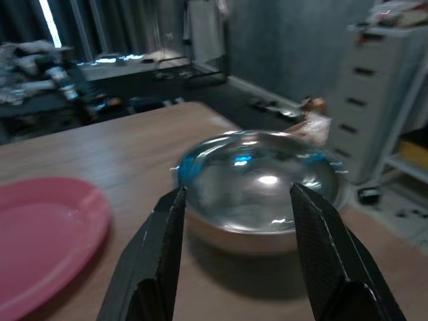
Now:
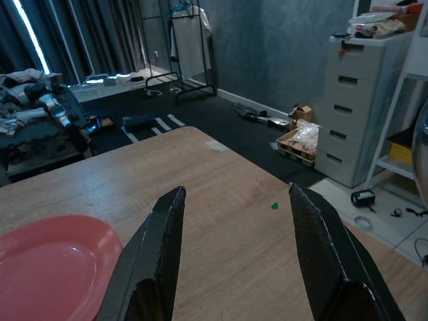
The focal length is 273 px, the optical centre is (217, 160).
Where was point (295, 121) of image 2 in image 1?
[305, 113]
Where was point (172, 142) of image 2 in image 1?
[174, 115]
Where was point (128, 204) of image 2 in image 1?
[122, 171]
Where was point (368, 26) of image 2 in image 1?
[390, 15]
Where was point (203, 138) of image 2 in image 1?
[207, 114]
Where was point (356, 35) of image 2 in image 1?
[376, 25]
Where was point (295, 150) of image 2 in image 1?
[302, 143]
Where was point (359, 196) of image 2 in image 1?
[365, 194]
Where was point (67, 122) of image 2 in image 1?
[74, 96]
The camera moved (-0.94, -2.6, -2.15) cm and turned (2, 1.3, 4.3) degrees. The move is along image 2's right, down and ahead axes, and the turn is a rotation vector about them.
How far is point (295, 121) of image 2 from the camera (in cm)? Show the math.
Same point in image 1: (305, 113)
Lens distortion: small
Corrected for the turn = (305, 113) rotated by (-2, -1.3, -4.3) degrees = (294, 117)
Shift in y = 117 - 121 = -4 px, too small to triangulate
Estimated depth: about 194.2 cm
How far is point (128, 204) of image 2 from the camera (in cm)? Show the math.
Same point in image 1: (122, 171)
Lens distortion: small
Corrected for the turn = (122, 171) rotated by (-2, -1.3, -4.3) degrees = (116, 188)
Shift in y = 188 - 204 = -16 px
Pixels from centre = 188 - 160 = 28 px
Depth = (focal length * move down - pixels from centre * move ahead) / shift = (273 * (-2.6) - 28 * (-2.15)) / (-16) = (-709.8 - (-60.2)) / (-16) = -649.6 / (-16) = 40.6 cm
